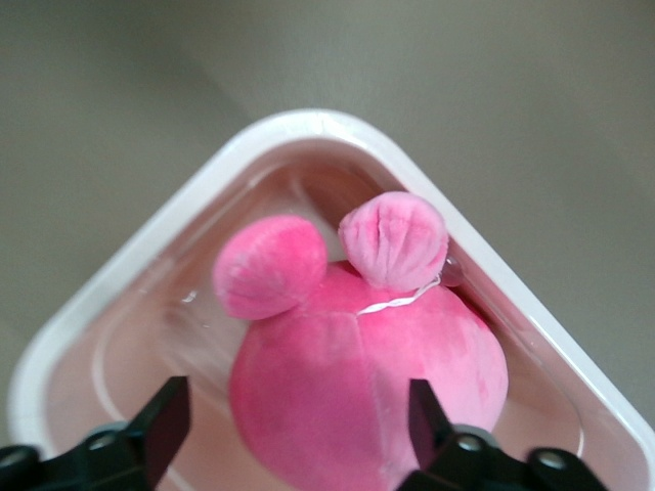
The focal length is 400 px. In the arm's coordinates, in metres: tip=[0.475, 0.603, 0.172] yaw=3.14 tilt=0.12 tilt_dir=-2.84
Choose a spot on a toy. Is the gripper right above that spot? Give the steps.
Toy: pixel (340, 335)
Where the gripper would land: (300, 365)
Error right in the image ~ 0.020 m
Error up in the image ~ 0.013 m
Image right, in the arm's axes = (cos(yaw), sin(yaw)) = (cos(3.14), sin(3.14)) = (-1.000, 0.002)
Image up, in the arm's axes = (-sin(yaw), cos(yaw)) = (-0.002, -1.000)
Move = error right * image right + error up * image up = 0.020 * (-1.000, 0.002) + 0.013 * (-0.002, -1.000) = (-0.020, -0.013) m
Target = tip + move = (0.475, 0.603) + (-0.020, -0.013) = (0.455, 0.590) m
Length of the move = sqrt((-0.020)**2 + (-0.013)**2) = 0.024 m
Lined up (within 0.02 m)? 0.024 >= 0.02, so no
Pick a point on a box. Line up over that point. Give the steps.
Box: pixel (146, 322)
Where the gripper would land: (300, 365)
Error right in the image ~ -0.113 m
Error up in the image ~ -0.008 m (measured in the arm's xy plane; from this camera angle, the point appears above the landing spot)
Image right, in the arm's axes = (cos(yaw), sin(yaw)) = (cos(3.14), sin(3.14)) = (-1.000, 0.002)
Image up, in the arm's axes = (-sin(yaw), cos(yaw)) = (-0.002, -1.000)
Move = error right * image right + error up * image up = -0.113 * (-1.000, 0.002) + (-0.008) * (-0.002, -1.000) = (0.113, 0.008) m
Target = tip + move = (0.475, 0.603) + (0.113, 0.008) = (0.588, 0.611) m
Length of the move = sqrt(0.113**2 + 0.008**2) = 0.113 m
Already lined up (within 0.02 m)? 0.113 >= 0.02, so no
